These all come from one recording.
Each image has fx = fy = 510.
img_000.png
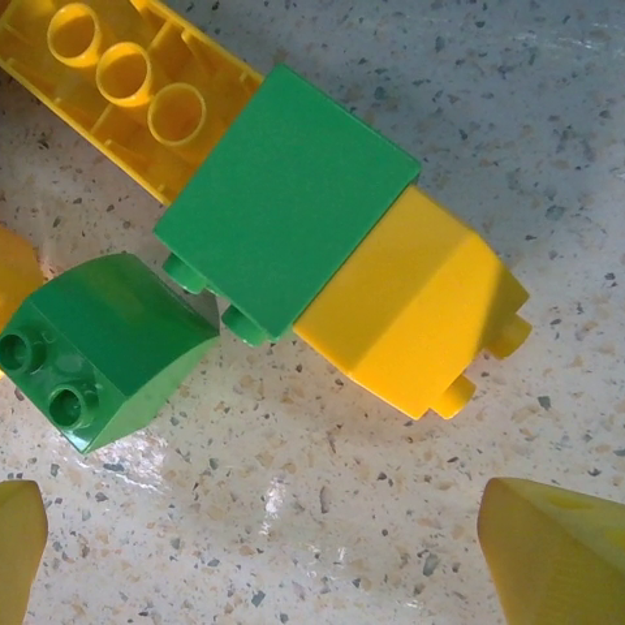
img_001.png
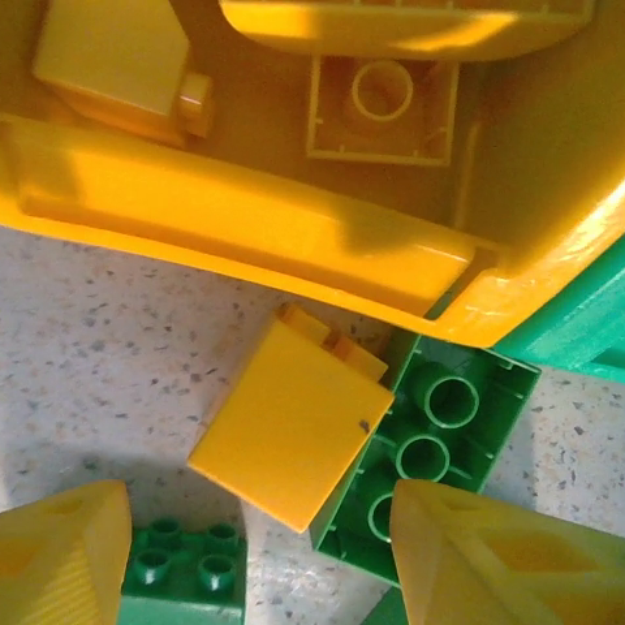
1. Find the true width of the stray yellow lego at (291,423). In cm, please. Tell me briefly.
My estimate is 3.2 centimetres.
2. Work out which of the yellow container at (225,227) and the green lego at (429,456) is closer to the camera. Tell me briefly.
Closer: the yellow container
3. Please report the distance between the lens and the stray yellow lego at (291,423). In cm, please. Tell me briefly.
About 11.3 centimetres from the camera.
